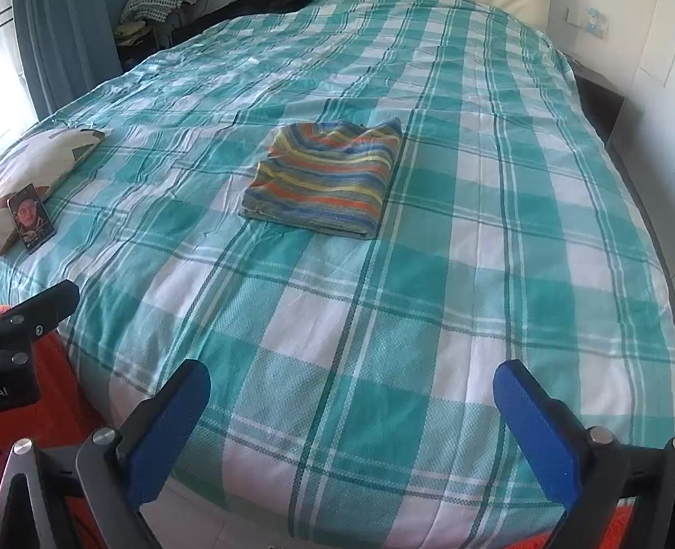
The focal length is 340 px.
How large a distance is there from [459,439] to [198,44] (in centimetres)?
163.5

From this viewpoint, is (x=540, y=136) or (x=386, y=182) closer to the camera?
(x=386, y=182)

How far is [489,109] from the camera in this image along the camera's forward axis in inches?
25.25

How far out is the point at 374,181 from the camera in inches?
17.88

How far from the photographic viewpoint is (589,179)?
46.9 centimetres

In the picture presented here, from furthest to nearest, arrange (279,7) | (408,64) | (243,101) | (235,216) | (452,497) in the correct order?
(279,7) > (408,64) > (243,101) > (235,216) > (452,497)

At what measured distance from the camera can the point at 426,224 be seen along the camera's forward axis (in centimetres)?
41.9

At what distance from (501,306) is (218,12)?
2035 mm

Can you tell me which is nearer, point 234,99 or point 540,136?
point 540,136

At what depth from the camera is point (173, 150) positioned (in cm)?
54.4

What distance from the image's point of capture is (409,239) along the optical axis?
0.403m

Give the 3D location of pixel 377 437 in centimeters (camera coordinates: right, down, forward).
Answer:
(3.4, 14.2, 27.0)

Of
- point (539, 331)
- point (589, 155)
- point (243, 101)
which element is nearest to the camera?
point (539, 331)

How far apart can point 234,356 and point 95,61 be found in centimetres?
207.3

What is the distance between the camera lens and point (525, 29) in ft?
3.496

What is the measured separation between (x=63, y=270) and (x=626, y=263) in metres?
0.828

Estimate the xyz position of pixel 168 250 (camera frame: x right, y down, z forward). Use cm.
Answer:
(-22.0, -2.9, 40.2)

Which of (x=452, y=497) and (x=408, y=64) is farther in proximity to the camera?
(x=408, y=64)

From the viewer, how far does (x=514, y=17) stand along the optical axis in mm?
1072

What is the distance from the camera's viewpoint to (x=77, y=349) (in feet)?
1.085

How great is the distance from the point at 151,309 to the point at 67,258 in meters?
0.212

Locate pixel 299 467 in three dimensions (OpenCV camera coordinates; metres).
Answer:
(-0.034, 0.169, 0.262)

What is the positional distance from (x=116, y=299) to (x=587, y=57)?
2183mm
